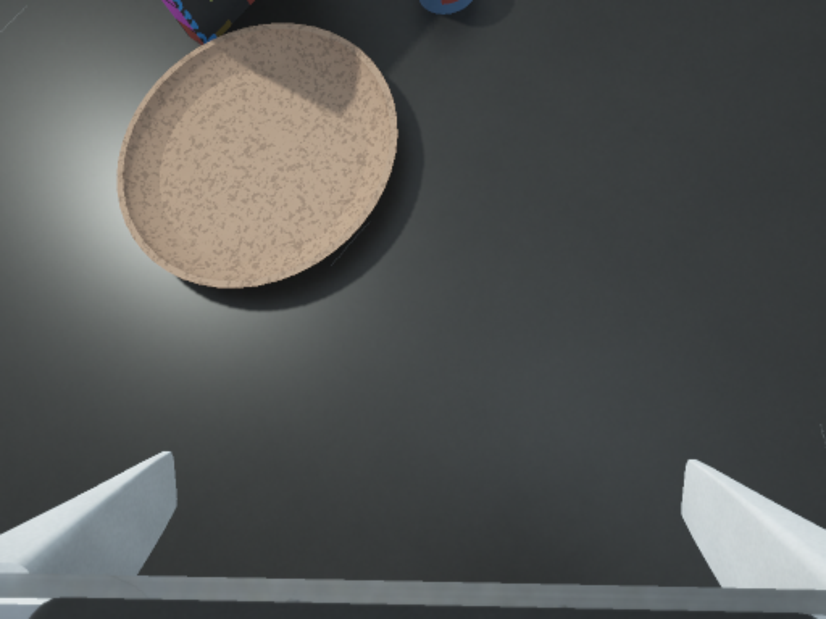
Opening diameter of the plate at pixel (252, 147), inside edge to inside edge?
12.7 centimeters

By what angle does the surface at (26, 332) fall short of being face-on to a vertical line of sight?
0 degrees

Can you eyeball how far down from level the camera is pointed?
70 degrees

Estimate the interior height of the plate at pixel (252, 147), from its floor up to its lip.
1.0 centimeters

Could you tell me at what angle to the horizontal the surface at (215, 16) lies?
90 degrees

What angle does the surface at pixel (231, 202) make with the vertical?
90 degrees

